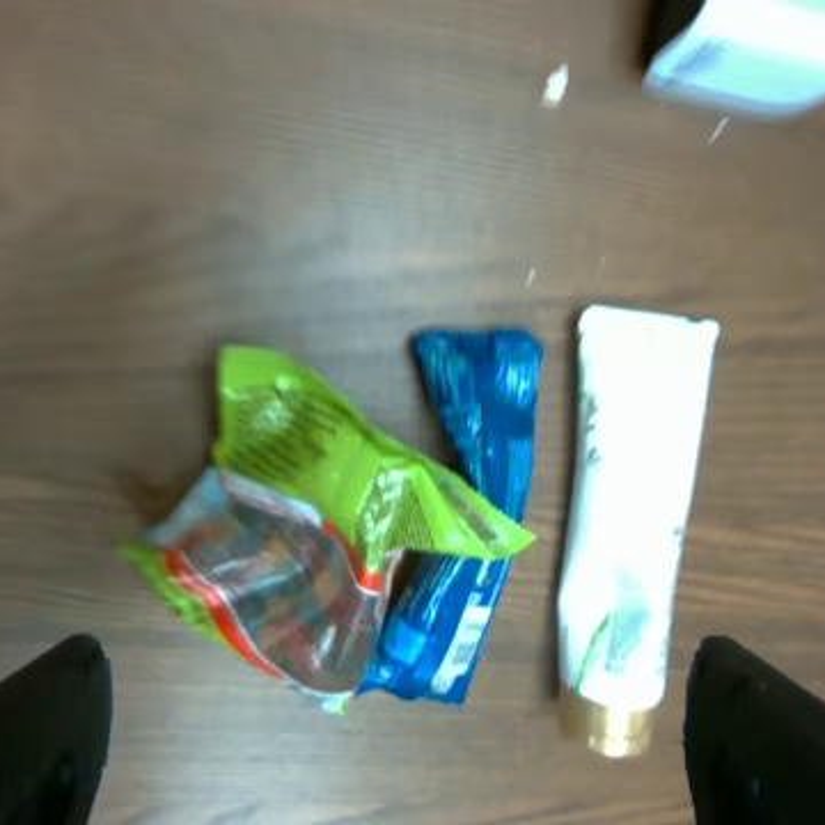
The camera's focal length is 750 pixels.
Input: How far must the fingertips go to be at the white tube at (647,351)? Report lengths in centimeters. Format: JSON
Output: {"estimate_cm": 30.6}
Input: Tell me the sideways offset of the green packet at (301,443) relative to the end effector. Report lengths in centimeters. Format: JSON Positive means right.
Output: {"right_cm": -3.5}
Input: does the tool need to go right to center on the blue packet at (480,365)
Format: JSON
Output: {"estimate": true}
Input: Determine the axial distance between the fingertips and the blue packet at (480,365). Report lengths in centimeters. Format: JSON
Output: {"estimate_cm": 24.5}
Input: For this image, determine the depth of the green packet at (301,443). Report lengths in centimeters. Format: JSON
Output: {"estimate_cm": 30.1}
